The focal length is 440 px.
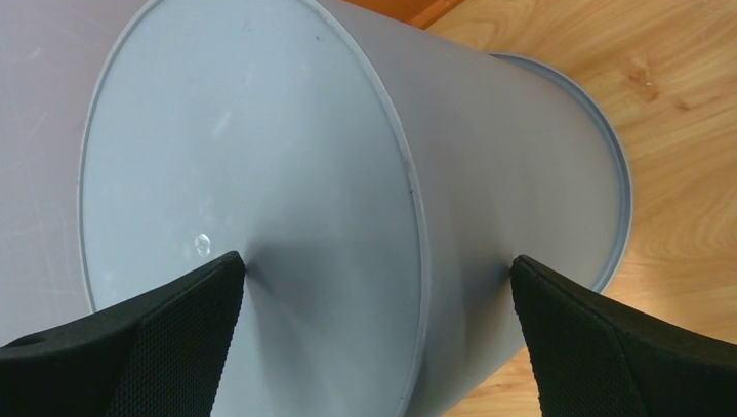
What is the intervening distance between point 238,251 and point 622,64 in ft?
0.997

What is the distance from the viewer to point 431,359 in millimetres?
116

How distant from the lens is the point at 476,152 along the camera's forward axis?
131 millimetres

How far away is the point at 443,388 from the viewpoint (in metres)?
0.129

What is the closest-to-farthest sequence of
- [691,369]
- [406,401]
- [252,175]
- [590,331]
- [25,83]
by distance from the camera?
[691,369]
[590,331]
[406,401]
[252,175]
[25,83]

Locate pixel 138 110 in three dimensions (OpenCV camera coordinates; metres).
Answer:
(-0.086, -0.037, 0.166)

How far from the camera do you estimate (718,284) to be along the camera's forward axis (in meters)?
0.289

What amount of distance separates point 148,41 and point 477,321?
148mm

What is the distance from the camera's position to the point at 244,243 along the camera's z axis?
0.144m

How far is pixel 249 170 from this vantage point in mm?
139

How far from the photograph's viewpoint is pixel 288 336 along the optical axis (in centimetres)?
13.8

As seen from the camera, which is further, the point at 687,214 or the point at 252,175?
the point at 687,214

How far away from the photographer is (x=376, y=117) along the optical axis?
0.111 m

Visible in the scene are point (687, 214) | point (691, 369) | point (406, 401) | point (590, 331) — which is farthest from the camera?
point (687, 214)

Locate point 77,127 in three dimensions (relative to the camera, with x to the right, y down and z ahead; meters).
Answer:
(-0.257, -0.071, 0.391)

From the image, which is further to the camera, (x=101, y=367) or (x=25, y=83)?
(x=25, y=83)

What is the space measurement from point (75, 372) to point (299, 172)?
0.242 feet

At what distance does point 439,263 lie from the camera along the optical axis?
112 millimetres

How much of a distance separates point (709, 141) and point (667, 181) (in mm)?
35

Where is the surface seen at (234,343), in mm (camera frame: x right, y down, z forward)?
(-46, 47, 153)

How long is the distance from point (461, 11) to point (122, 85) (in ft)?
0.979

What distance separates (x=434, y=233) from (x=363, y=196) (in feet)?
0.068

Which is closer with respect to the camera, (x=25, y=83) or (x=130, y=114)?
(x=130, y=114)
